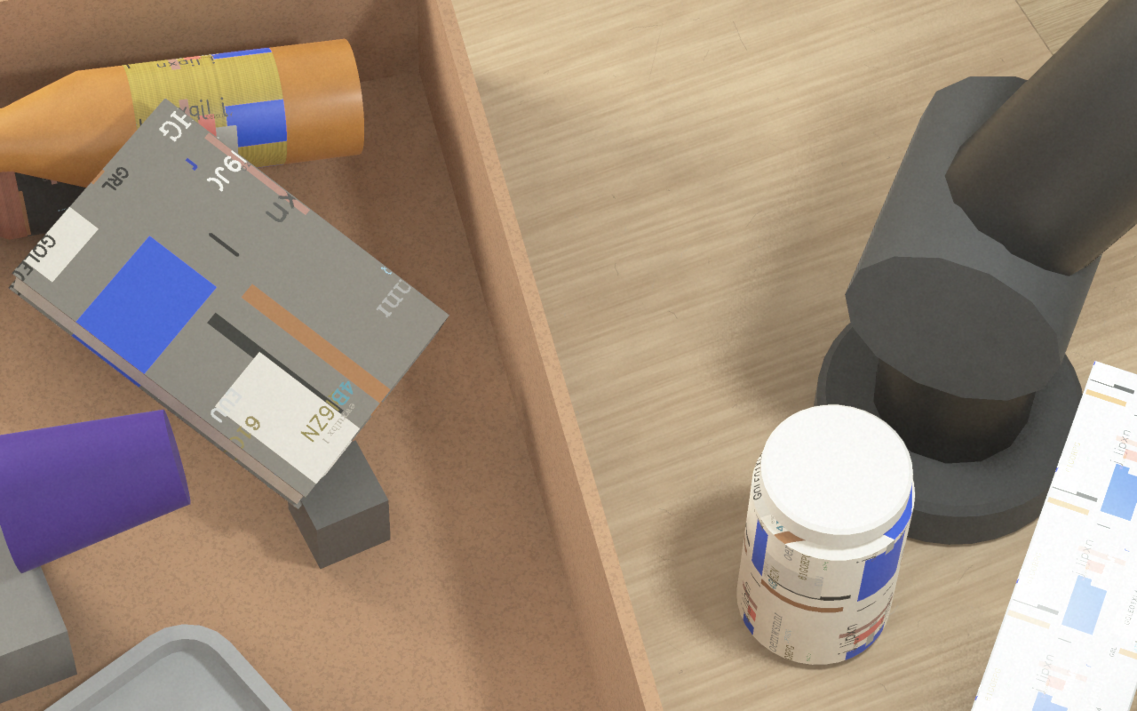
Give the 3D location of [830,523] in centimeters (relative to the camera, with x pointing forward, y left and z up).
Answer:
(139.9, -11.8, -7.6)

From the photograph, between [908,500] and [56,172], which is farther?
[56,172]

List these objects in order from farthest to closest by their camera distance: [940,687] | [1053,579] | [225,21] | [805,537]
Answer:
[225,21] → [940,687] → [805,537] → [1053,579]

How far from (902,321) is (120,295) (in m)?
0.375

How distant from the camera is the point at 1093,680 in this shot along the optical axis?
1.173m

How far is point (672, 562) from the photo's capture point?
5.028 feet

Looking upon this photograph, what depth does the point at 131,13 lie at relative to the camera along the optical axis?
5.239ft

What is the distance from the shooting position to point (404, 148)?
5.465 ft

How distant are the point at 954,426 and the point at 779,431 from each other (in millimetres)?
115

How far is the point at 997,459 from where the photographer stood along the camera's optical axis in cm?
152.9

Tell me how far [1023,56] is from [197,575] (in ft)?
1.798

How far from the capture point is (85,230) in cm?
149.6

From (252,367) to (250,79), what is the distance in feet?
0.524

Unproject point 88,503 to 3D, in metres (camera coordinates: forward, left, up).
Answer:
(1.426, 0.221, -0.068)

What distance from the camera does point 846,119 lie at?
1.687 metres

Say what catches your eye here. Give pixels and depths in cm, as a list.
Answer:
- cup [86,483]: 142.5 cm
- block [344,510]: 149.7 cm

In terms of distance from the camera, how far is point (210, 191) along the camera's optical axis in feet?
4.982

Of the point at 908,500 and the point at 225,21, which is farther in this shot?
the point at 225,21
